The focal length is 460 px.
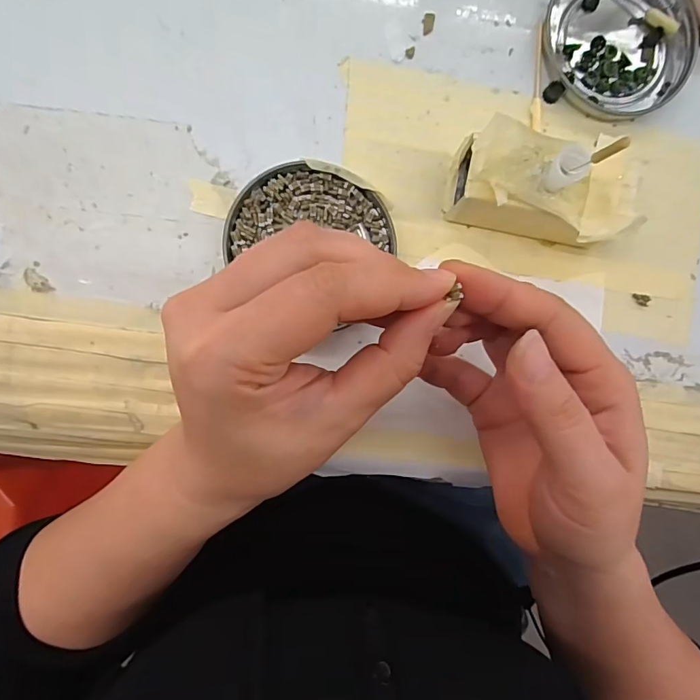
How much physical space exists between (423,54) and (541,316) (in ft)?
0.530

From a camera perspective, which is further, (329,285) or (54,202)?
(54,202)

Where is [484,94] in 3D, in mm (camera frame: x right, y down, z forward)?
(70, -129, 245)

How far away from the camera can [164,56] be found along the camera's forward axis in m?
0.239

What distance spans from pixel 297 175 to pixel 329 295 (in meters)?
0.121

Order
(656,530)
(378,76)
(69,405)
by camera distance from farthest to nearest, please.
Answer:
(656,530) → (378,76) → (69,405)

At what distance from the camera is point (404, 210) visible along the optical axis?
23.8 centimetres

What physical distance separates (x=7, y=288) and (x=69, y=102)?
0.093 meters

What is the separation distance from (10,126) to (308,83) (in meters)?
0.140

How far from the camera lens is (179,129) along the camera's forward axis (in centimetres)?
23.7

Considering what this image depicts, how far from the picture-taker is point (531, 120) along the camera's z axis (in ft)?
0.797

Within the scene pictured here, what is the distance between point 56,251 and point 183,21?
0.125 metres

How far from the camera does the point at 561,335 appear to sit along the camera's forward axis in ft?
0.543

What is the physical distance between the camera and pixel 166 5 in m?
0.240

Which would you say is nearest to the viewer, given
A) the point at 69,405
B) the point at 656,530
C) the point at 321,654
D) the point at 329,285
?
the point at 329,285

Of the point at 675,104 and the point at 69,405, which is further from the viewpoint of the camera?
the point at 675,104

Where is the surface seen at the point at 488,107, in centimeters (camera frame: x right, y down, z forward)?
(7.2, -12.2, 24.4)

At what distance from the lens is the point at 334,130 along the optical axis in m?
0.241

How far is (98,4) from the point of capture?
23.9cm

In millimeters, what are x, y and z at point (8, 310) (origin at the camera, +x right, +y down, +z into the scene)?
(-156, -17, 226)

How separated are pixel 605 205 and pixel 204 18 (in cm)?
20.9

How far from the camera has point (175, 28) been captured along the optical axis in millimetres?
240

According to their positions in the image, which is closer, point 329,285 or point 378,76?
point 329,285
